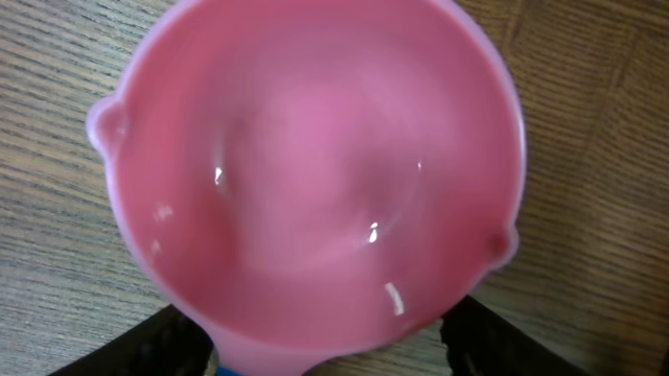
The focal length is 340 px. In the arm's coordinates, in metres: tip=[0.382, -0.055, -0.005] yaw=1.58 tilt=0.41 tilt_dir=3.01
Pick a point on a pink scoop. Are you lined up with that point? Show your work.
Pink scoop: pixel (305, 130)
Spot straight below the gripper: (331, 309)
Gap right in the image ~ -0.008 m
Gap up in the image ~ 0.050 m
Image right, in the arm's axes = (cos(yaw), sin(yaw)) = (cos(1.58), sin(1.58)) = (-0.009, 1.000)
Image up, in the arm's axes = (-sin(yaw), cos(yaw)) = (-1.000, -0.009)
Move = gap right * image right + gap up * image up = -0.008 * (-0.009, 1.000) + 0.050 * (-1.000, -0.009) = (-0.050, -0.008) m
New position = tip + move = (0.382, -0.055) + (-0.050, -0.008) = (0.332, -0.063) m
Distance to move = sqrt((-0.050)**2 + (-0.008)**2) = 0.051 m
Lined up (within 0.02 m)? 0.051 >= 0.02, so no
